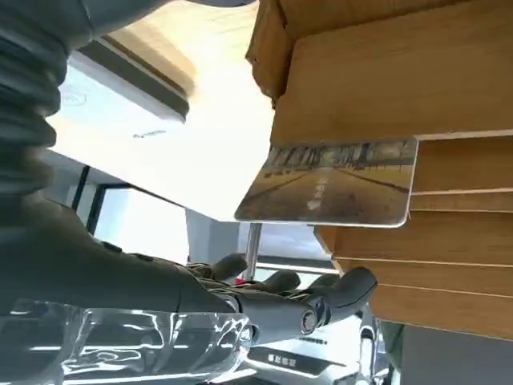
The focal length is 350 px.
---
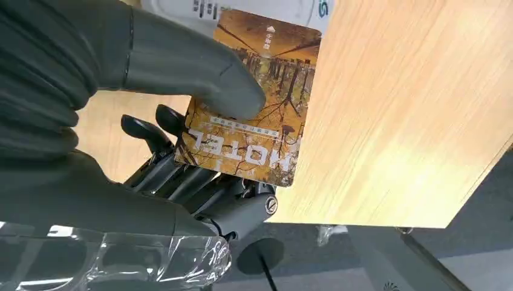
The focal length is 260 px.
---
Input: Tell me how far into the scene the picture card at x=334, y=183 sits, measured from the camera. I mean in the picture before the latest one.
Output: It's about 4.3 in away.
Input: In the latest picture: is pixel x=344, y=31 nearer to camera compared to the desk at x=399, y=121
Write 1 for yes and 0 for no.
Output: 1
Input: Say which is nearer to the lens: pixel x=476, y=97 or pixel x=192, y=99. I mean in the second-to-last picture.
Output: Pixel x=476, y=97, by the look of it.
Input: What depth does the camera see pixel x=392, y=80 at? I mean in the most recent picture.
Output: 10.5 in or so.
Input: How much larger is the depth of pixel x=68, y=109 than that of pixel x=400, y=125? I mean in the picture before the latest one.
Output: by 6.3 in
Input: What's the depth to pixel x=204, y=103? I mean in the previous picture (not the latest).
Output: 11.4 in.
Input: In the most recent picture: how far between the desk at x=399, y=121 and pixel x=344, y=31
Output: About 5.3 in apart.
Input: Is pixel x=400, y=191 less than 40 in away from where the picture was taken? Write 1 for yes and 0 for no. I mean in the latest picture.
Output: 1
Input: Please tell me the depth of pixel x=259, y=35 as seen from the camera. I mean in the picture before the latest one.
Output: 5.4 in from the camera.
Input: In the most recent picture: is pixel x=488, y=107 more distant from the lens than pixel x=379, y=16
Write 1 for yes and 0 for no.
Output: 1
